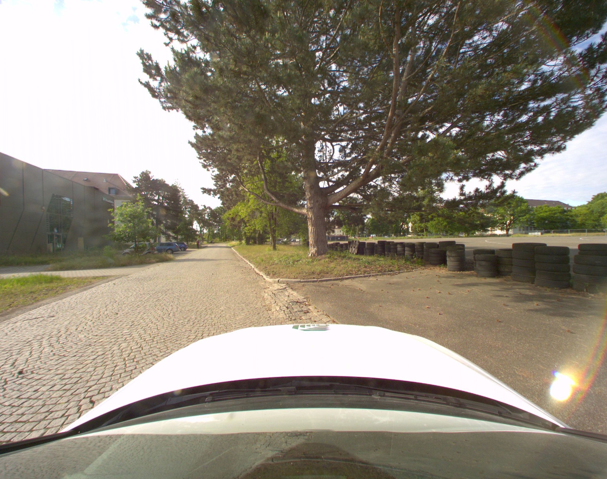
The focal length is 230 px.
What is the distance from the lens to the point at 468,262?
1098cm

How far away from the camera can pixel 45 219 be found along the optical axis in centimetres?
2670

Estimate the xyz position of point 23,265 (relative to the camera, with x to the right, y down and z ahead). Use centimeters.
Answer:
(-1973, 187, 1574)

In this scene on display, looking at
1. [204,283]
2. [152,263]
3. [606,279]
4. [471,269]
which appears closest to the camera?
[606,279]

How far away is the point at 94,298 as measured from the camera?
6.19m

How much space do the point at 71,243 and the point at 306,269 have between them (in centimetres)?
3895

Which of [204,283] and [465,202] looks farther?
[465,202]

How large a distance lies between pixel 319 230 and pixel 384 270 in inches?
159

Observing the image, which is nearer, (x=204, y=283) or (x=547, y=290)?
(x=547, y=290)

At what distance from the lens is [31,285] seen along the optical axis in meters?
8.27

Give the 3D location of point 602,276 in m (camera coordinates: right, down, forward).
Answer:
(6.95, 0.89, 5.35)

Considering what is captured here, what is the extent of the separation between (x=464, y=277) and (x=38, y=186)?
4057 cm

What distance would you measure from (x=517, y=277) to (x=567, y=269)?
112 cm

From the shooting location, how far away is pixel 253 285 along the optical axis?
7.58 metres

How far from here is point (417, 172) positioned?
510 cm

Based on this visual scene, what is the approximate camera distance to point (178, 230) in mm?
48853

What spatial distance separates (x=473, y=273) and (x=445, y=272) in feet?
2.79

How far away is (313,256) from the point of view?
11.2 m

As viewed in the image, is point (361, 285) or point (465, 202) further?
point (465, 202)

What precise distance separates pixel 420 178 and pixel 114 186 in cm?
7192

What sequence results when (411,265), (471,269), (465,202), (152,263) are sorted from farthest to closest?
1. (152,263)
2. (465,202)
3. (411,265)
4. (471,269)

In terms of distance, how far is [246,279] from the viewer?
8551mm

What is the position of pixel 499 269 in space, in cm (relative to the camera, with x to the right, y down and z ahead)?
(652, 105, 772)
